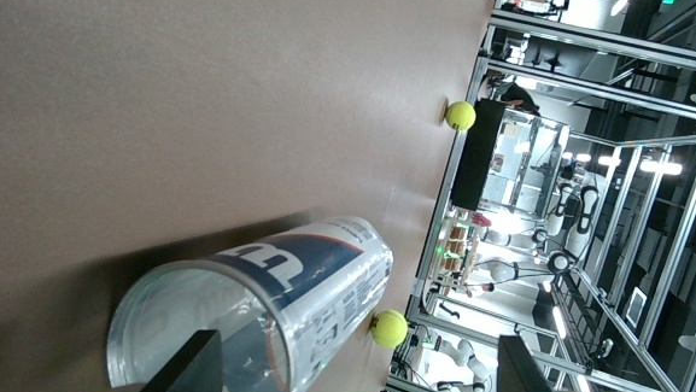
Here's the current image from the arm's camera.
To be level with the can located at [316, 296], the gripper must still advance 4.2 cm.
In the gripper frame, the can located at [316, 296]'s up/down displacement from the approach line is 0.9 cm up.
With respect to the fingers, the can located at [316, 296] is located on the left.
